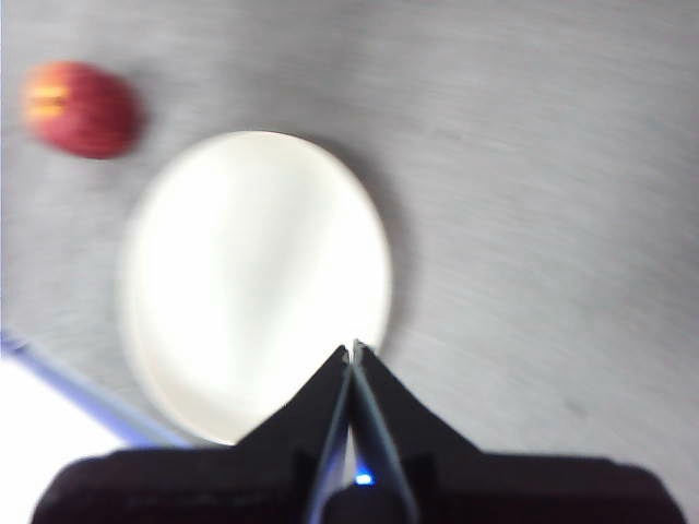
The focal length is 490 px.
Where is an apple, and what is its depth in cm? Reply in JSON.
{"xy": [81, 108], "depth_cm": 35.7}
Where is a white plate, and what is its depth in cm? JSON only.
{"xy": [256, 264], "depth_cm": 34.5}
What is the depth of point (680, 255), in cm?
24.4
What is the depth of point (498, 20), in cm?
29.6
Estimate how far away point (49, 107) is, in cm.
35.5
